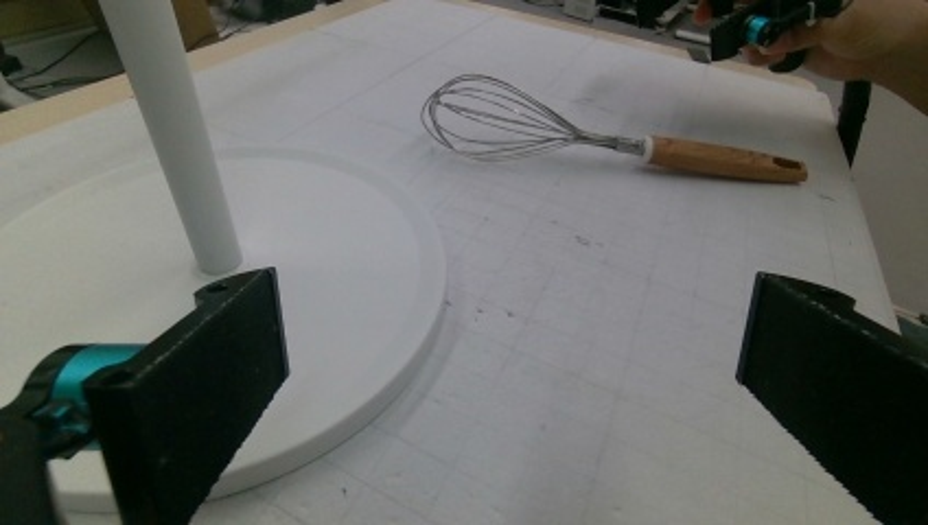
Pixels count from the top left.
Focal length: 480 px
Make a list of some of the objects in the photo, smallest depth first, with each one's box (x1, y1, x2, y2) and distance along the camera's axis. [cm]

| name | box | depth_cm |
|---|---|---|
| white round stand | [0, 149, 446, 512] | 21.0 |
| whisk with wooden handle | [420, 74, 808, 184] | 37.9 |

